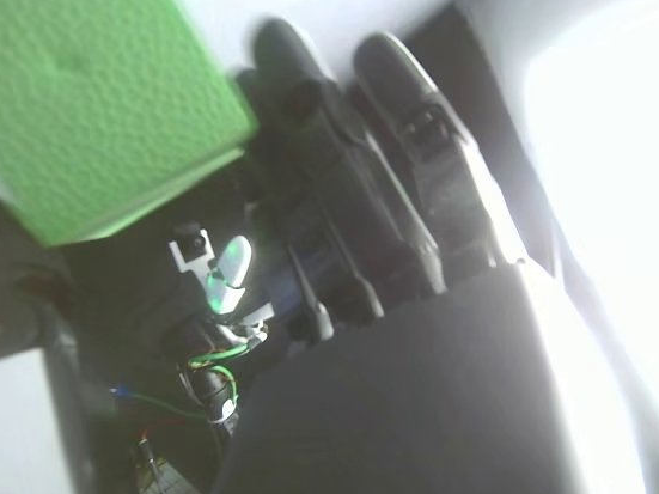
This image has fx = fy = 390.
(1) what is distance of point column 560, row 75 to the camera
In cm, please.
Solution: 48.7cm
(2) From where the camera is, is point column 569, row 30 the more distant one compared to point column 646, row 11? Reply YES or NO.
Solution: YES
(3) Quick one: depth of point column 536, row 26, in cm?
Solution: 46.5cm
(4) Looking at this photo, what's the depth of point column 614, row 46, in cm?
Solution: 40.6cm
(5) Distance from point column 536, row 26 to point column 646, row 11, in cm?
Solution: 12.3cm
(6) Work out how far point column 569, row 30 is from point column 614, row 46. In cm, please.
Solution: 5.1cm
